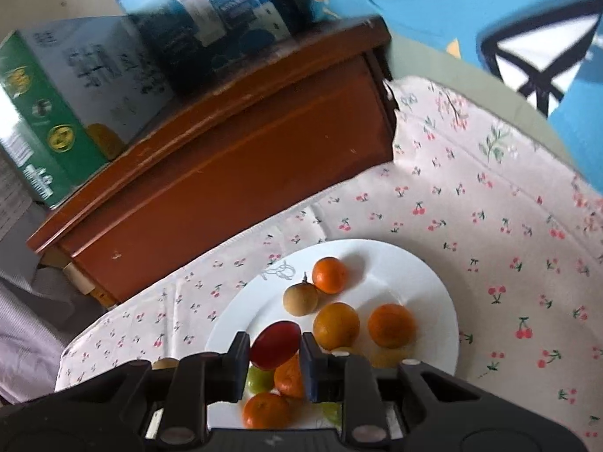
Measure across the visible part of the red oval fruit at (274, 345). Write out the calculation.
Actual size ~ 2.7 cm
Endpoints: (253, 365), (298, 325)
Size in pixels = sqrt((298 - 253)**2 + (365 - 325)**2) = 60 px
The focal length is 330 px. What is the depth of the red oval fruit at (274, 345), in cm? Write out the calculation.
Distance = focal length * actual size / size in pixels = 330 * 2.7 / 60 = 14.9 cm
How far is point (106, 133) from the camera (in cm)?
29.9
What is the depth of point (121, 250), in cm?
37.9
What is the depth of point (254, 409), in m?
0.197
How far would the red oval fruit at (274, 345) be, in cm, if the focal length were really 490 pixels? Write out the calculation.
Distance = focal length * actual size / size in pixels = 490 * 2.7 / 60 = 22.1 cm
